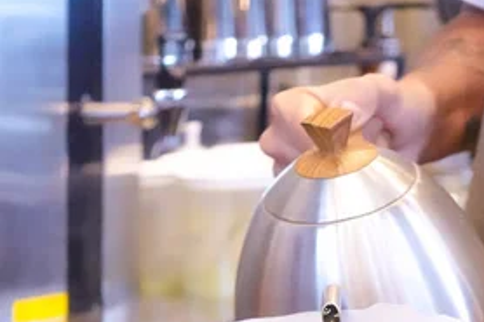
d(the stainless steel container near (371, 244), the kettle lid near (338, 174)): 0.037 m
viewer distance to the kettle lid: 1.064 m
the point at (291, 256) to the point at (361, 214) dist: 0.042 m
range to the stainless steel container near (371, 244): 1.065 m
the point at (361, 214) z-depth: 1.065 m
